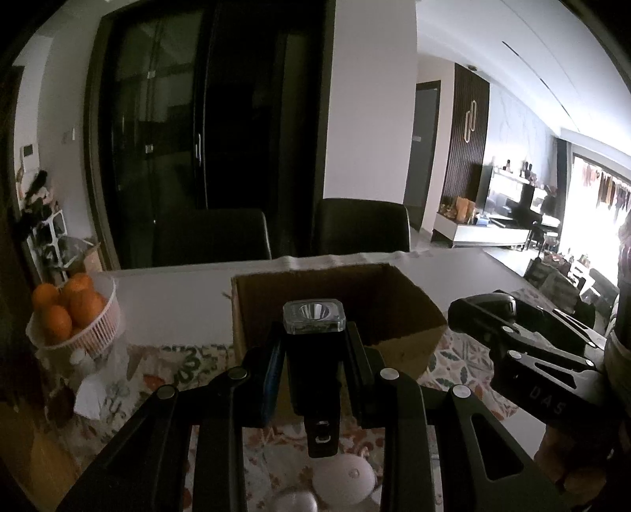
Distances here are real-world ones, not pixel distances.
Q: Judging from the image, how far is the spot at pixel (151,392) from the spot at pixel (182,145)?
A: 140.4 cm
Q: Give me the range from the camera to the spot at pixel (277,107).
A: 124.0 cm
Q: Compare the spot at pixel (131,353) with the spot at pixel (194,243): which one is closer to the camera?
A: the spot at pixel (131,353)
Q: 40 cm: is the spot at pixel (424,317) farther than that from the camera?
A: no
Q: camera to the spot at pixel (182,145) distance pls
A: 116.1 cm
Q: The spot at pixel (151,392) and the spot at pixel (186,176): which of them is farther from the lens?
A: the spot at pixel (186,176)
